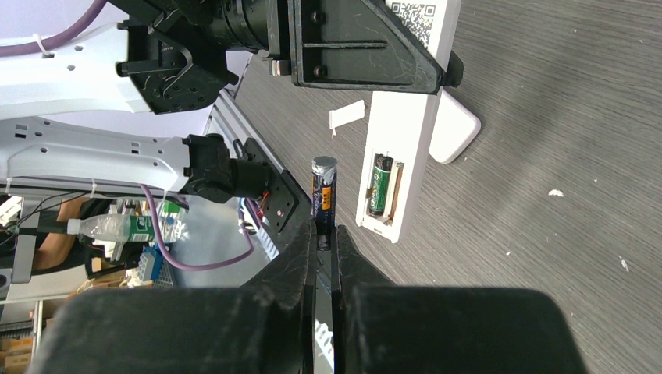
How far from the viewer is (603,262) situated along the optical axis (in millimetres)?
241

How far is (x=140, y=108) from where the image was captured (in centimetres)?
29.8

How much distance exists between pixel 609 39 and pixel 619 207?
0.415 feet

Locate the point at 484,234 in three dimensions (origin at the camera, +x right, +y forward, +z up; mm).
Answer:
(138, 306, -43)

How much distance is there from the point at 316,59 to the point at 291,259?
0.144 meters

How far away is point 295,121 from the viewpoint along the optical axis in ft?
1.770

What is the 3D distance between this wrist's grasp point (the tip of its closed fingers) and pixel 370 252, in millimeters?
262

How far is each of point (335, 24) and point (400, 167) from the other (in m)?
0.091

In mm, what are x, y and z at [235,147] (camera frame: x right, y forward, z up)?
(-180, 622, 75)

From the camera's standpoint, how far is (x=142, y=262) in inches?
33.63

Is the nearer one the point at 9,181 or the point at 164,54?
the point at 164,54

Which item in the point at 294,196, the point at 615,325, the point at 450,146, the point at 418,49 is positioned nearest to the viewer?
the point at 418,49

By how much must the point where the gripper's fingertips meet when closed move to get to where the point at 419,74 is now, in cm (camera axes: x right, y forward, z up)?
(4.7, 2.1, 7.5)

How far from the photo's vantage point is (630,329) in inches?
8.97

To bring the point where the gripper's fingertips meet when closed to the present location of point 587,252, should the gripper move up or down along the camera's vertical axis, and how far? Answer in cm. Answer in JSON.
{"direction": "down", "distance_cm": 3.1}

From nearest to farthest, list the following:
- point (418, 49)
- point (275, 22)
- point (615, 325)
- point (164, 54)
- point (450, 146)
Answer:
point (418, 49), point (275, 22), point (615, 325), point (164, 54), point (450, 146)

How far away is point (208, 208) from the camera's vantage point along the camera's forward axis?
74.0 centimetres

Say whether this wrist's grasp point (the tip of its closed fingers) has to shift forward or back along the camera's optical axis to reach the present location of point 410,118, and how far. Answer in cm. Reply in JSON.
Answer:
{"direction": "forward", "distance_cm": 4.1}

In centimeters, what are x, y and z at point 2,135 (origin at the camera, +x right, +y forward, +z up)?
(-32.6, 33.0, 5.2)

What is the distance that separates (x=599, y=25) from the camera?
256mm

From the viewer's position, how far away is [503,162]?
299 millimetres

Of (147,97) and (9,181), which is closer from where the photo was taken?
(147,97)

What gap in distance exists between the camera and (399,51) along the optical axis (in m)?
0.173

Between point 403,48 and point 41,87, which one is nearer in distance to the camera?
point 403,48

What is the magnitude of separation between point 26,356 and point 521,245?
434.4 centimetres

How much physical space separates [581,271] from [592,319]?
0.034 metres

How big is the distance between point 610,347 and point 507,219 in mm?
111
